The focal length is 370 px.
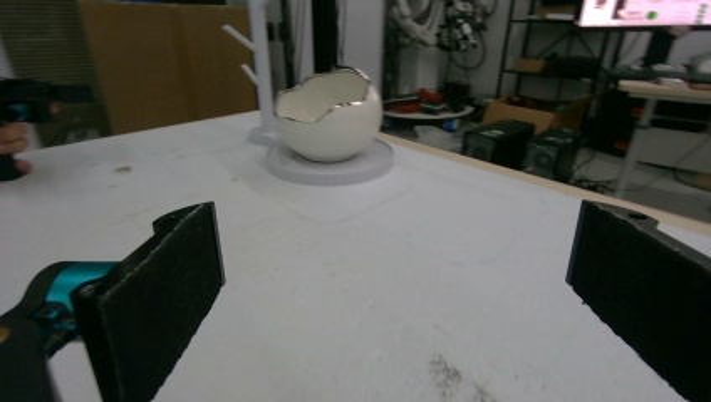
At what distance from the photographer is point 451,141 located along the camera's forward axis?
2.849m

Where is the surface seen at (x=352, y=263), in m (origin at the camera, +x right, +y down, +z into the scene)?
(-0.001, 0.049, 0.289)

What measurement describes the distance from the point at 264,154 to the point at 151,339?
0.473 metres

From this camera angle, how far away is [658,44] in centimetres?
136.1

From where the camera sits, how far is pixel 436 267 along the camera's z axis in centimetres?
28.2

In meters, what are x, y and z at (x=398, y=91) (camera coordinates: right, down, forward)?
(0.412, -1.041, 3.418)

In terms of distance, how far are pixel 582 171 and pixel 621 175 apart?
0.494 metres

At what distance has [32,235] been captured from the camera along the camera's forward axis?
0.330 m

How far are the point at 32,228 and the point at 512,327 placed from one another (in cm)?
42.0

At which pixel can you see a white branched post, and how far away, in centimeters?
(260, 57), 52.2 centimeters

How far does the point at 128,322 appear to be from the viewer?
0.058m

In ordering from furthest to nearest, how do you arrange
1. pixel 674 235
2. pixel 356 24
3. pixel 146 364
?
pixel 356 24 → pixel 674 235 → pixel 146 364

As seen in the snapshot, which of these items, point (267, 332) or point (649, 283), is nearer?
point (649, 283)

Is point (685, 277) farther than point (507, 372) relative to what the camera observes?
No

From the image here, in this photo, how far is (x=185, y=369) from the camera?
0.202 m

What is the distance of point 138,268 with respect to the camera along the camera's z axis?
0.199ft

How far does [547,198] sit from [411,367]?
27.1 cm

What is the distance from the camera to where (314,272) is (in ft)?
0.920
